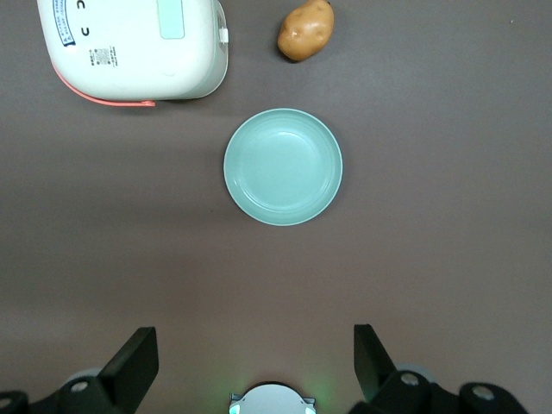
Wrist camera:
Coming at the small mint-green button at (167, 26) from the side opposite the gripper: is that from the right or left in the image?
left
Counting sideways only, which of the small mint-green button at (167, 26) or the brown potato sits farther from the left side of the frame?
the brown potato
